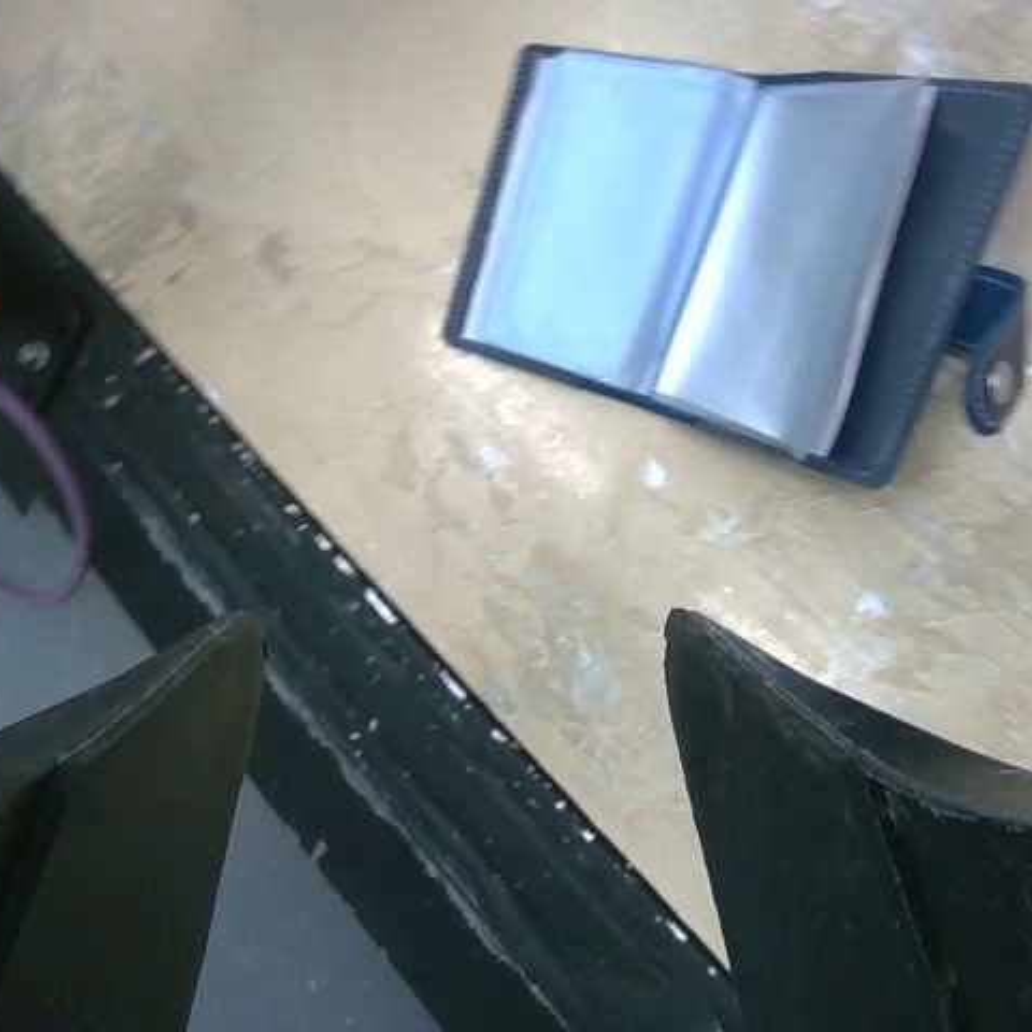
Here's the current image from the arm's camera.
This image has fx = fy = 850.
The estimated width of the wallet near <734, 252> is 4.1 inches.
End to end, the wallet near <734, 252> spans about 6.6 inches.
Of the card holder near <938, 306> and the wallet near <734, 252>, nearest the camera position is the card holder.
